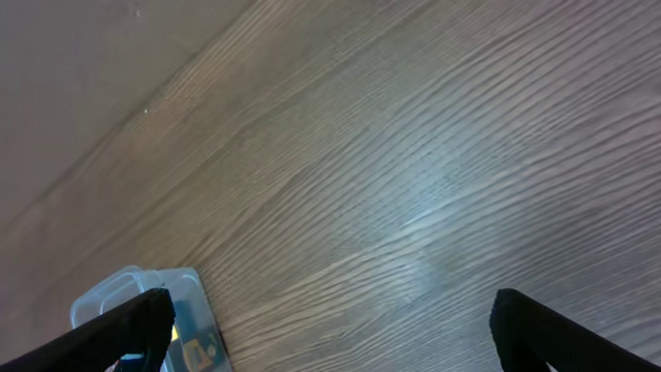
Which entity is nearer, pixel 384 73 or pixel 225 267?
pixel 384 73

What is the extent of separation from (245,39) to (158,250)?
0.337 meters

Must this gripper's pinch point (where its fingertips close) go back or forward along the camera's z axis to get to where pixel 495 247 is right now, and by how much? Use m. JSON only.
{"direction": "forward", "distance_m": 0.237}

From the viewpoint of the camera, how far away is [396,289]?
36.5cm

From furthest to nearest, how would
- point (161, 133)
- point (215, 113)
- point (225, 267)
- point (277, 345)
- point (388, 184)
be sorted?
point (161, 133) → point (215, 113) → point (225, 267) → point (277, 345) → point (388, 184)

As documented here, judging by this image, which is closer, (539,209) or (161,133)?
(539,209)

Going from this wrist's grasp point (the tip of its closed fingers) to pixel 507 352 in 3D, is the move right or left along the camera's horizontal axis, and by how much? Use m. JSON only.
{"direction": "right", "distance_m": 0.047}

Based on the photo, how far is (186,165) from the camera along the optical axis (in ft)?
1.633

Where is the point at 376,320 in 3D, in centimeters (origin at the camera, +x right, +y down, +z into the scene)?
(5.4, 15.1, 37.0)

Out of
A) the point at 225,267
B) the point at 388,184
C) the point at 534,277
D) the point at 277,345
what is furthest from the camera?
the point at 225,267

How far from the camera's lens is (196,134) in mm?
496

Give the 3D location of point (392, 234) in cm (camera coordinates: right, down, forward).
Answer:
(7.3, 5.5, 37.2)

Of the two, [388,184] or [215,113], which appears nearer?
[388,184]

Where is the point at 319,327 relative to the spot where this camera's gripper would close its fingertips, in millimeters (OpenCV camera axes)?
(-9, 133, 300)

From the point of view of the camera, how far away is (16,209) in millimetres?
641

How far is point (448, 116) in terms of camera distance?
0.360 meters

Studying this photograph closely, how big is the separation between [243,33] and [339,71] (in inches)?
6.61

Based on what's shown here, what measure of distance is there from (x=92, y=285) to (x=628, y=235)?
719 millimetres

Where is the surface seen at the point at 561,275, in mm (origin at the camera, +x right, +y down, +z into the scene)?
(217, 84, 308)

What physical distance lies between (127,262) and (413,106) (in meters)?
0.489

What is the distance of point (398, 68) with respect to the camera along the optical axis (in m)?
0.387

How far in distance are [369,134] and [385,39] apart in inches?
4.53

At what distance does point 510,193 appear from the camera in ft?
1.085

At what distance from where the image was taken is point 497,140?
0.340 metres

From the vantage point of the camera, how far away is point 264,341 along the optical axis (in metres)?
0.421

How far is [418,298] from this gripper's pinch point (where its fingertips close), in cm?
29.1

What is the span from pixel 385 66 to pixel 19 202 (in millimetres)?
716
